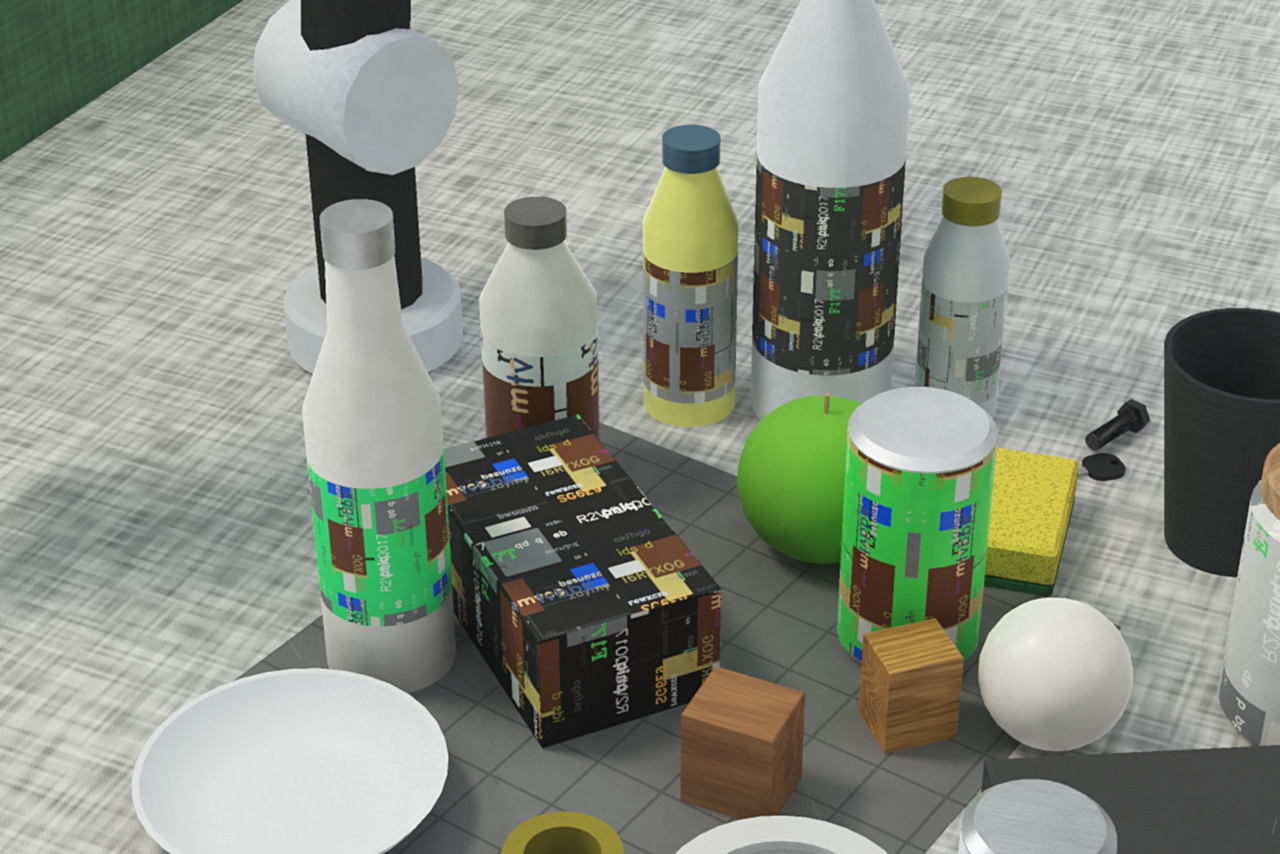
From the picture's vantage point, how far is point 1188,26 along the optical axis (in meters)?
1.686

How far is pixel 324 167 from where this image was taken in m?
1.234

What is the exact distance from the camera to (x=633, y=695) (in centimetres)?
103.6

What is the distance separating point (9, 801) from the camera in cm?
100.4

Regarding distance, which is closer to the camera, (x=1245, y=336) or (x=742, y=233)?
(x=1245, y=336)

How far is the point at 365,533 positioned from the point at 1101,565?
1.216ft

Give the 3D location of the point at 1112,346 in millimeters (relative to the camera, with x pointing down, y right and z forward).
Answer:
(-46, 267, 1315)

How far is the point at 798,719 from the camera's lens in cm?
98.6

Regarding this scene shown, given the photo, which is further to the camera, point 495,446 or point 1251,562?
point 495,446

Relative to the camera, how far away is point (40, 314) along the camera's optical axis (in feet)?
4.430

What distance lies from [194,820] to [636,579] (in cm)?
21.7

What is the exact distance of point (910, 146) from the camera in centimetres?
152.6

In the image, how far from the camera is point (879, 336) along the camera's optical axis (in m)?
1.215

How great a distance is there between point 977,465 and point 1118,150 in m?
0.573

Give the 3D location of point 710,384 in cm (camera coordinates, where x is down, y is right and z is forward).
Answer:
(-2.3, 3.7, 123.5)

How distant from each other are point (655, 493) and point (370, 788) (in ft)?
0.849

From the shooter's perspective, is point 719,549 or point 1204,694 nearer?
point 1204,694
